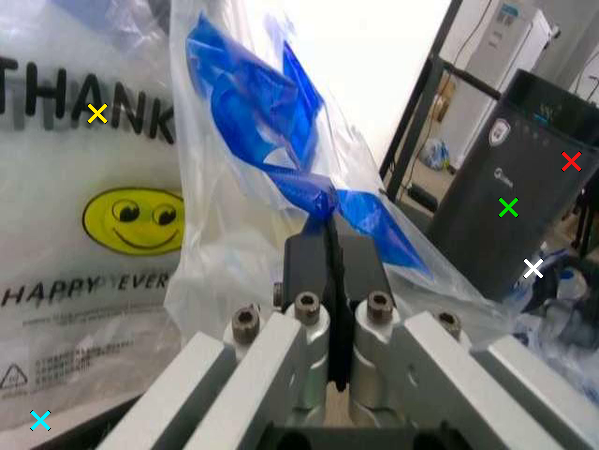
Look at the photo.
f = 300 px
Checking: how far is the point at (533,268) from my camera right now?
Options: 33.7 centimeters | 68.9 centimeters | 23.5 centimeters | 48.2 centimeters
68.9 centimeters
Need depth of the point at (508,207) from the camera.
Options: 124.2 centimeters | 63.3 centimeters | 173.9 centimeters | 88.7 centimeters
63.3 centimeters
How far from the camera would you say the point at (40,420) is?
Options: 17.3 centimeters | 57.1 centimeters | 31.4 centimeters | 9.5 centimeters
31.4 centimeters
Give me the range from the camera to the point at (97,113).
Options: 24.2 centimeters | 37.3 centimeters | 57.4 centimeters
24.2 centimeters
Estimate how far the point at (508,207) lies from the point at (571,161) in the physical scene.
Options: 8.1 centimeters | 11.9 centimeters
11.9 centimeters
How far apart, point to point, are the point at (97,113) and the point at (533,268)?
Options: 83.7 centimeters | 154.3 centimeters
83.7 centimeters
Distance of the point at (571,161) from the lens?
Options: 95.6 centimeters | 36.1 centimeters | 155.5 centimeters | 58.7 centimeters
58.7 centimeters
